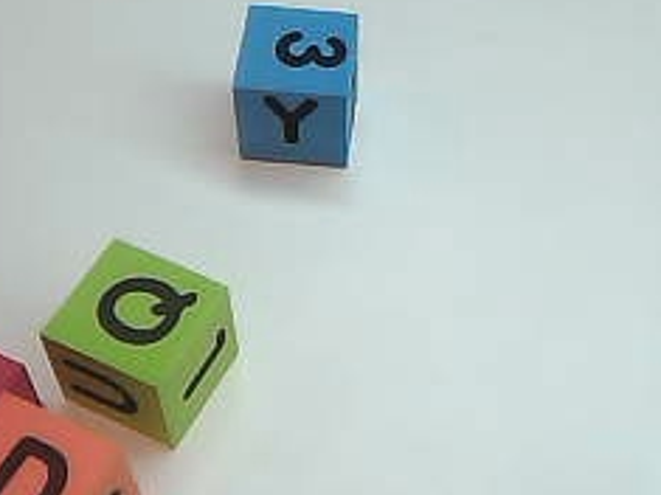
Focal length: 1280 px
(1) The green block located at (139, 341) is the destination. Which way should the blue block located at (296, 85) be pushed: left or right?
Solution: left
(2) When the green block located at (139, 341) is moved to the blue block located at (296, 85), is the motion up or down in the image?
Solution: up
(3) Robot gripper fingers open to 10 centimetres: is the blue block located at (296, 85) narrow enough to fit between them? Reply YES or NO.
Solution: YES
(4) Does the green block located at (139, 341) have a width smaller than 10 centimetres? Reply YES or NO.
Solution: YES
